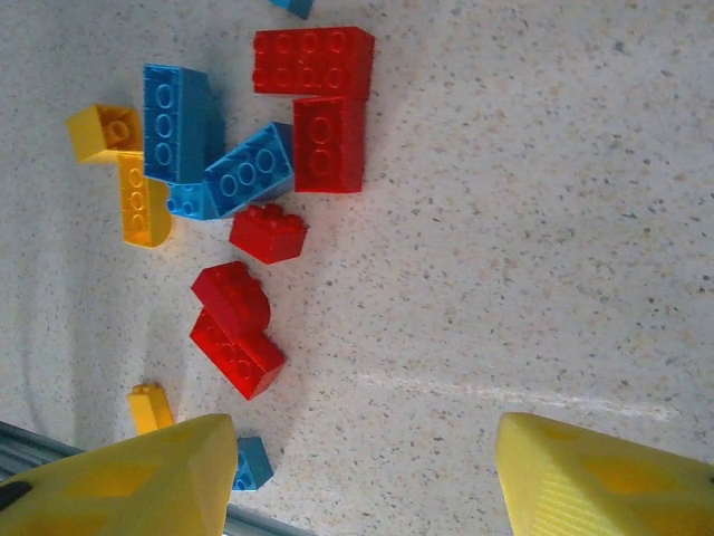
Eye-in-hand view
<question>Estimate the physical length of the blue brick near (176, 92) from the picture.
A) 0.160 meters
B) 0.062 meters
C) 0.099 meters
D) 0.038 meters</question>
<answer>B) 0.062 meters</answer>
<question>To pick up the small red lego near (271, 235), how wide is it across?
A) 0.042 meters
B) 0.144 meters
C) 0.095 meters
D) 0.063 meters</question>
<answer>A) 0.042 meters</answer>
<question>What's the actual width across the blue brick near (176, 92)?
A) 0.038 meters
B) 0.024 meters</question>
<answer>A) 0.038 meters</answer>
<question>The small red lego near (271, 235) and the blue lego near (253, 471): distance?
A) 0.331 meters
B) 0.180 meters</question>
<answer>B) 0.180 meters</answer>
<question>i need the depth for the blue lego near (253, 471)
A) 0.312 meters
B) 0.164 meters</question>
<answer>A) 0.312 meters</answer>
